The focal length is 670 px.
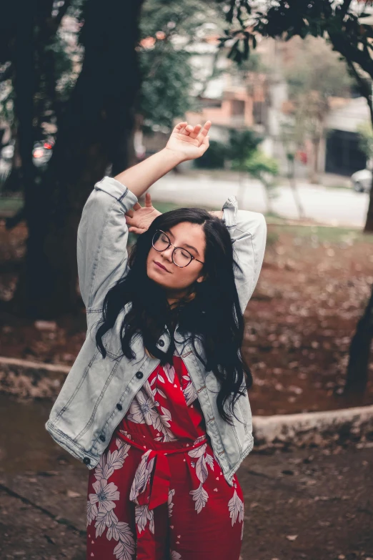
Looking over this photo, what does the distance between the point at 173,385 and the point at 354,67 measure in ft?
11.6

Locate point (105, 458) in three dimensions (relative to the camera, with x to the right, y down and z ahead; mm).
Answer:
(-287, 632, 2377)

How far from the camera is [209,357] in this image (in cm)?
234

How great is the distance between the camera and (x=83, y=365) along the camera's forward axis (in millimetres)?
2400

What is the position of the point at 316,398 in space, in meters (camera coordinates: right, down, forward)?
(1.18, 1.07, 6.11)

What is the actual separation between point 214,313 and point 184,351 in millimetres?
182

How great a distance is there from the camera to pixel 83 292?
2.48 meters

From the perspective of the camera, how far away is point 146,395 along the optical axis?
7.61 ft

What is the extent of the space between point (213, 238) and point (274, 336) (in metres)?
5.75

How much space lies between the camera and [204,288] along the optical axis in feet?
7.89

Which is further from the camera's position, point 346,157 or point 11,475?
point 346,157

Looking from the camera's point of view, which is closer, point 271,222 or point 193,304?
point 193,304

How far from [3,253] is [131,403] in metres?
9.78

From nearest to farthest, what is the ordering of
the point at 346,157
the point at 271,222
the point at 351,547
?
the point at 351,547, the point at 271,222, the point at 346,157

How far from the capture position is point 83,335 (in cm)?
728

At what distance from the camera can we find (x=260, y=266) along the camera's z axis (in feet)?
8.46

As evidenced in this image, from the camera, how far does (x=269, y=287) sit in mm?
10578

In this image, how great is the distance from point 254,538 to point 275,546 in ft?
0.47

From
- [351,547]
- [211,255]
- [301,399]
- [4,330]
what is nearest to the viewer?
[211,255]

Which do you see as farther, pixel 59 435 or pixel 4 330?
pixel 4 330

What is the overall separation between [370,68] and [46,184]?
12.6 feet

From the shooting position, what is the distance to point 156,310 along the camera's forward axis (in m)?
2.36

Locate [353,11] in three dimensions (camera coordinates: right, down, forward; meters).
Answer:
(1.14, -1.84, 4.60)
